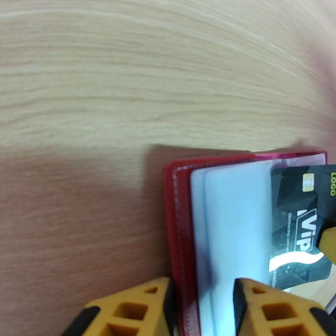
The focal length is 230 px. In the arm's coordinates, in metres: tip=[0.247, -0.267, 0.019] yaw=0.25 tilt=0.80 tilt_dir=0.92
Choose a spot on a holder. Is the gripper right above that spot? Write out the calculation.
Holder: at (179, 221)
Going straight down, the gripper lands at: (201, 284)
Gap right in the picture ≈ -0.010 m
Gap up in the picture ≈ 0.030 m
Picture right, in the arm's axes = (cos(yaw), sin(yaw)) = (cos(0.25), sin(0.25)) = (0.969, 0.247)
Picture up, in the arm's axes = (-sin(yaw), cos(yaw)) = (-0.247, 0.969)
Move = gap right · picture right + gap up · picture up = -0.010 · (0.969, 0.247) + 0.030 · (-0.247, 0.969) = (-0.017, 0.027) m
Target = tip + move = (0.247, -0.267) + (-0.017, 0.027) = (0.230, -0.240) m
Distance to move = √((-0.017)² + 0.027²) = 0.032 m
Lined up (within 0.02 m)? 0.032 ≥ 0.02, so no
